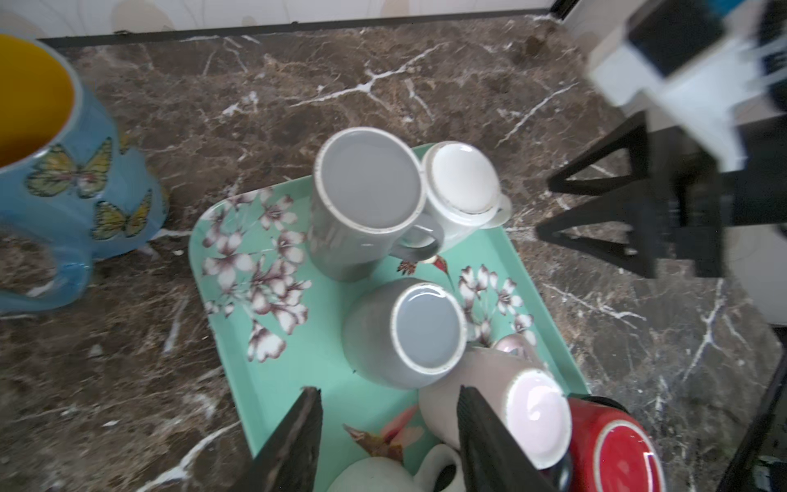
Operator: Give the fingertip-relative position of the tall grey mug at pixel (x=370, y=180), gripper frame. I need it in millimeters.
Robot: 13 mm left, 42 mm up and 117 mm forward.
Operator: Give the fingertip-relative position of the white mug at pixel (x=468, y=206), gripper frame. I need it in millimeters.
Robot: 68 mm right, 9 mm up and 166 mm forward.
Operator: From the wrist camera, does the tray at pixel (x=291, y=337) show up left or right of the gripper?
Robot: Left.
Operator: How far is the tray beyond where the jaws currently end, along the gripper axis (millimeters)?
Robot: 118 mm.
